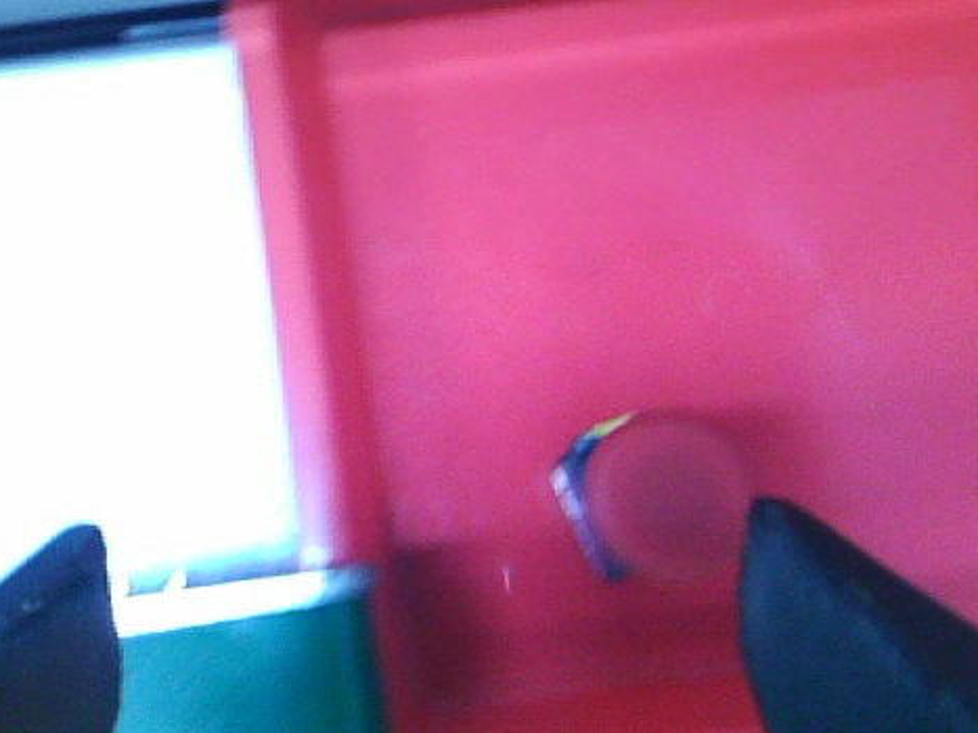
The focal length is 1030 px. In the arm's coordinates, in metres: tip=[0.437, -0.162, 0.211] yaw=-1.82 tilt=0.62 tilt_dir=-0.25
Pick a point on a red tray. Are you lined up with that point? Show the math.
Red tray: at (585, 176)
Where the gripper would land, going straight down: (439, 588)
Offset right in the image ≈ 0.048 m
Offset up in the image ≈ 0.124 m
Image right, in the arm's axes = (cos(yaw), sin(yaw)) = (cos(-1.82), sin(-1.82)) = (-0.247, -0.969)
Image up, in the arm's axes = (-sin(yaw), cos(yaw)) = (0.969, -0.247)
Move = offset right * image right + offset up * image up = 0.048 * (-0.247, -0.969) + 0.124 * (0.969, -0.247) = (0.108, -0.077) m
New position = tip + move = (0.437, -0.162) + (0.108, -0.077) = (0.545, -0.239) m
Length of the move = sqrt(0.108^2 + (-0.077)^2) = 0.133 m
Lined up (within 0.02 m)? 0.133 >= 0.02, so no
